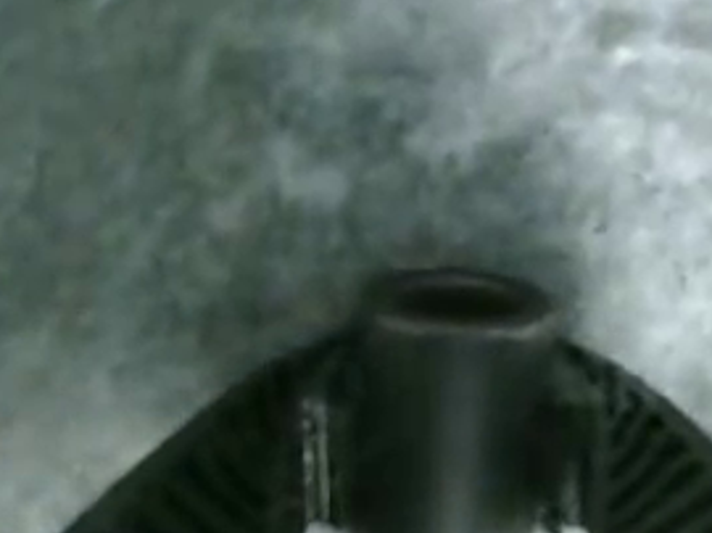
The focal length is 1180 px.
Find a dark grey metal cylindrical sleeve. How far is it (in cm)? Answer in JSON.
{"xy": [457, 346], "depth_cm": 10.1}
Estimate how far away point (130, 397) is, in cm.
11.6
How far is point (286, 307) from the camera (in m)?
0.12
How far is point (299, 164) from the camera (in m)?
0.12
